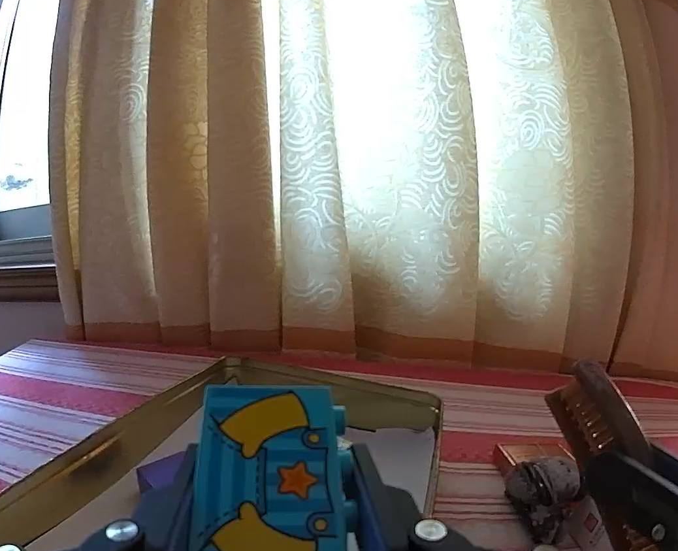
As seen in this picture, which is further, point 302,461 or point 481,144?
point 481,144

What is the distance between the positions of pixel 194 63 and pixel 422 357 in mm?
470

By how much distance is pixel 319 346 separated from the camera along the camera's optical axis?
1.637 ft

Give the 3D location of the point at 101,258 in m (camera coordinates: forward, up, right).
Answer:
(0.462, 0.034, -0.310)

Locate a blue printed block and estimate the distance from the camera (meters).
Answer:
[268, 495], 0.085 meters

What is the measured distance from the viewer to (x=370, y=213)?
508mm

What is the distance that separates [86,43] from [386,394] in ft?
1.939

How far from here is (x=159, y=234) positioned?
451 millimetres

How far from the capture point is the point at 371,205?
0.507 meters

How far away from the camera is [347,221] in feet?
1.703

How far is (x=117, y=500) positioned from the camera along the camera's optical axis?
0.190 metres

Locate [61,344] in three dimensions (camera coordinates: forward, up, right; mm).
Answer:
(463, -84, -393)

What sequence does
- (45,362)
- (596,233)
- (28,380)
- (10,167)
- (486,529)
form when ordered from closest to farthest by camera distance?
(486,529)
(28,380)
(45,362)
(596,233)
(10,167)

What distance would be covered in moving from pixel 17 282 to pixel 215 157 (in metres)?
0.415

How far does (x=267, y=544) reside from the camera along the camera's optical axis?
0.243ft

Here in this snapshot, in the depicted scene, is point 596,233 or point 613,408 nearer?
point 613,408

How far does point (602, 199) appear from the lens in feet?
1.587

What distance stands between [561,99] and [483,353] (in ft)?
1.208
